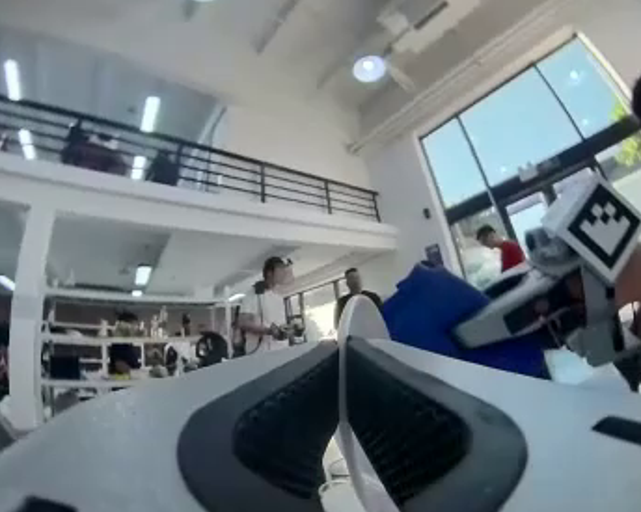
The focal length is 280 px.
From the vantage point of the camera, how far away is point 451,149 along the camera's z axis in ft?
15.48

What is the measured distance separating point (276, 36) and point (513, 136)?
4.56 metres

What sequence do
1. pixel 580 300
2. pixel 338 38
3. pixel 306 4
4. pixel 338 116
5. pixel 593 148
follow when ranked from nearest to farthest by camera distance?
pixel 580 300, pixel 593 148, pixel 306 4, pixel 338 38, pixel 338 116

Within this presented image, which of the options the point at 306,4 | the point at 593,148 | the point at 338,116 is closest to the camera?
the point at 593,148

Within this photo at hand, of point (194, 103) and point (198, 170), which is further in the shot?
point (194, 103)

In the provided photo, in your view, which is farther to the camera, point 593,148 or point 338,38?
point 338,38

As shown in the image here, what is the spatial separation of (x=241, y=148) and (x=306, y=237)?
1786 millimetres

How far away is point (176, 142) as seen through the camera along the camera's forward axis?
3358 mm

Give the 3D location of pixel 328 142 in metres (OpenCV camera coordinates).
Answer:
(0.162, -2.313, 5.435)

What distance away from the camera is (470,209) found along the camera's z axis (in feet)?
14.53

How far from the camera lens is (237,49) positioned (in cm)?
427.4

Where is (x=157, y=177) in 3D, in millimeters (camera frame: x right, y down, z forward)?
(-2147, -952, 3326)

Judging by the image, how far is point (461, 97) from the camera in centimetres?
429.9

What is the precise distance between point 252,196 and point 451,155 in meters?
3.67

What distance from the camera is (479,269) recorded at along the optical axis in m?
4.33

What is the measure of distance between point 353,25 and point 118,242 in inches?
208.61

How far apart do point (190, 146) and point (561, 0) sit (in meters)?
6.14

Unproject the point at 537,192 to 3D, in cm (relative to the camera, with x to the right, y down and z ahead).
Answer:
(328.4, -84.1, 353.1)

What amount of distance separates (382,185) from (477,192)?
1.97 m

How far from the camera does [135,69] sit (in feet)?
10.77

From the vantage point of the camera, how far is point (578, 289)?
176mm

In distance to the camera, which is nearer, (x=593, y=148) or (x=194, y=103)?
(x=593, y=148)

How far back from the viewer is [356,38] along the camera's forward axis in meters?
4.27
